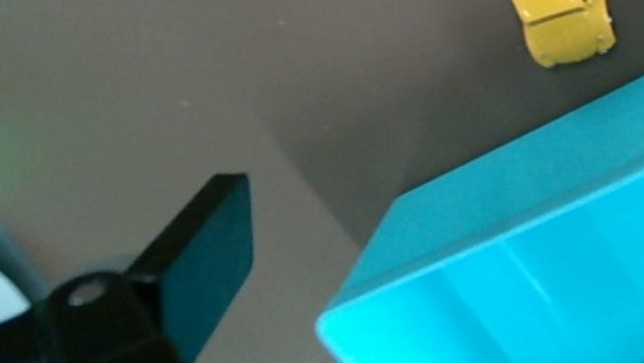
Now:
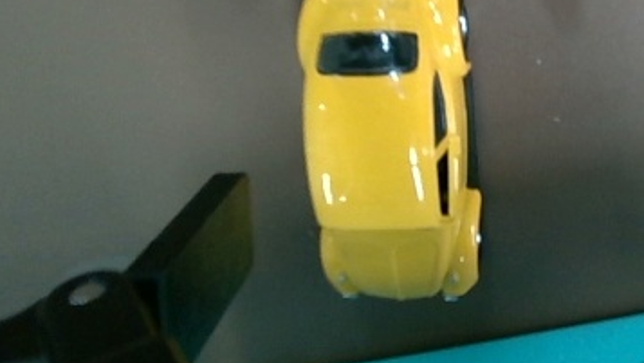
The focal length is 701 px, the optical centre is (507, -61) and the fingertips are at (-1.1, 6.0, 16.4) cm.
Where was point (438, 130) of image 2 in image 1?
out of view
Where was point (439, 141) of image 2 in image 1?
out of view
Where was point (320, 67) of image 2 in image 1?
out of view
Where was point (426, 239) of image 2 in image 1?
[579, 16]
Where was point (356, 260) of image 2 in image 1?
[546, 41]
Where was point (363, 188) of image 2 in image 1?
[540, 0]
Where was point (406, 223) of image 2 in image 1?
[566, 7]
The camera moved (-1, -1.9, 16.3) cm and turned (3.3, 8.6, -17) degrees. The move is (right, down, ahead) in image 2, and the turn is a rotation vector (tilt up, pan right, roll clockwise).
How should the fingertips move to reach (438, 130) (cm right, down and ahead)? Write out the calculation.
In image 1: out of view, so can't triangulate
Depth ≈ 17.4 cm
Right of the camera = (x - centre x) * depth / focal length = (438 - 507) * 17.4 / 701 = -1.7 cm
Down from the camera = (y - centre y) * depth / focal length = (130 - (-61)) * 17.4 / 701 = 4.7 cm
From the fingertips = (right, down, depth) - fingertips = (-1.7, 4.7, 17.4) - (-1.1, 6.0, 16.4) = (-0.6, -1.3, 1.0) cm
Between the fingers? maybe
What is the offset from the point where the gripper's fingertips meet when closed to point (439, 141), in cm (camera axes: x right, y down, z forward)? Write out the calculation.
In image 1: out of view, so can't triangulate
Depth ≈ 17.5 cm
Right of the camera = (x - centre x) * depth / focal length = (439 - 507) * 17.5 / 701 = -1.7 cm
Down from the camera = (y - centre y) * depth / focal length = (141 - (-61)) * 17.5 / 701 = 5.0 cm
From the fingertips = (right, down, depth) - fingertips = (-1.7, 5.0, 17.5) - (-1.1, 6.0, 16.4) = (-0.6, -1.0, 1.1) cm
Between the fingers? maybe
